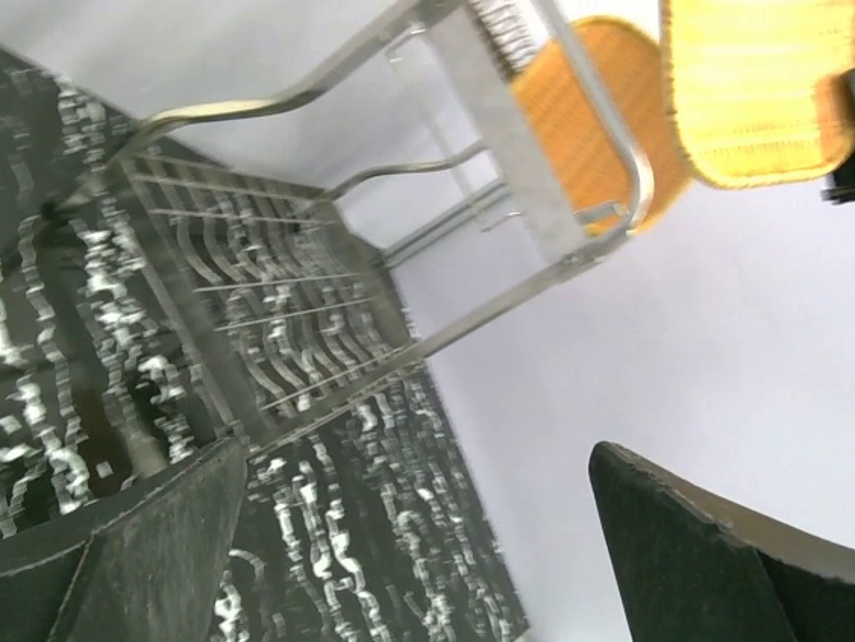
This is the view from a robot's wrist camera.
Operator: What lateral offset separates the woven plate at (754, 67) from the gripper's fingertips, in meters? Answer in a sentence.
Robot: Centering the tool tip on the woven plate at (754, 67) calls for a sideways translation of 0.233 metres to the right.
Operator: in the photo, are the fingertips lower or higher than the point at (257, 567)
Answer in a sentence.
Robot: The fingertips are higher in the photo.
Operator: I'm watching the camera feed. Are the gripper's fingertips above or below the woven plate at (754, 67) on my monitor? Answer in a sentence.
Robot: In the image, the gripper's fingertips are below the woven plate at (754, 67).
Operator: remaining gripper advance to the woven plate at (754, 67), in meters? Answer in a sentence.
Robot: Along the gripper's pointing direction, the woven plate at (754, 67) lies ahead of the fingertips by 0.355 metres.
